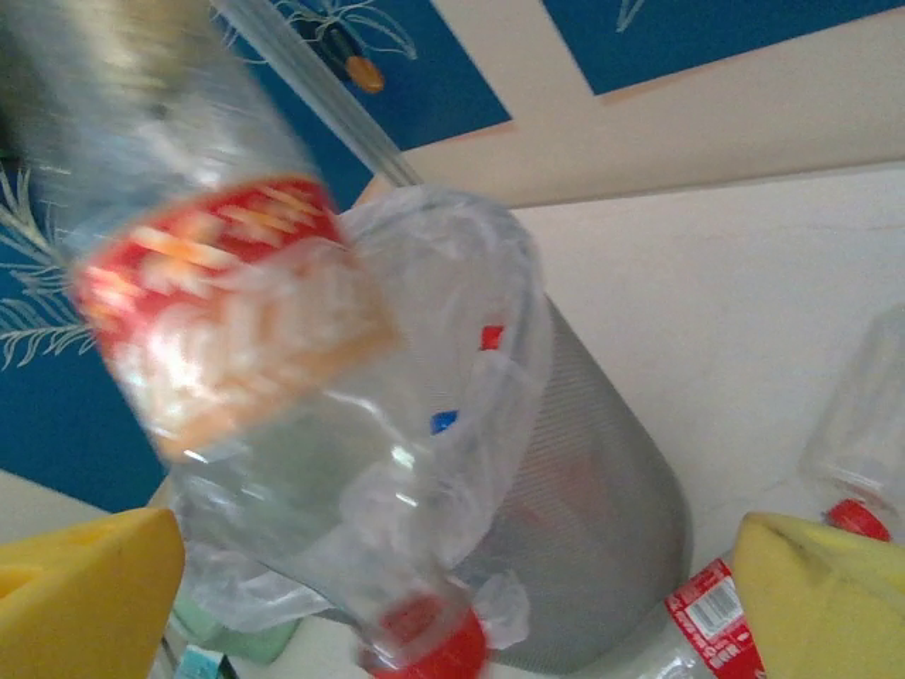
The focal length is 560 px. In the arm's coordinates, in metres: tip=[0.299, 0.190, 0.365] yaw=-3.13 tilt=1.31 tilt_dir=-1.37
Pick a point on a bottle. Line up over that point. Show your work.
Bottle: pixel (252, 350)
Going straight down, the gripper lands: below the picture
Offset right in the picture ≈ -0.027 m
Offset up in the picture ≈ 0.034 m
Picture right, in the arm's axes = (cos(yaw), sin(yaw)) = (cos(-3.13), sin(-3.13)) = (-1.000, -0.012)
Picture up, in the arm's axes = (-sin(yaw), cos(yaw)) = (0.012, -1.000)
Move = offset right · picture right + offset up · picture up = -0.027 · (-1.000, -0.012) + 0.034 · (0.012, -1.000) = (0.027, -0.034) m
Goal = tip + move = (0.299, 0.190) + (0.027, -0.034) = (0.326, 0.156) m
Distance to move = √(0.027² + (-0.034)²) = 0.043 m
Lined up before moving (within 0.02 m)? 0.043 ≥ 0.02, so no
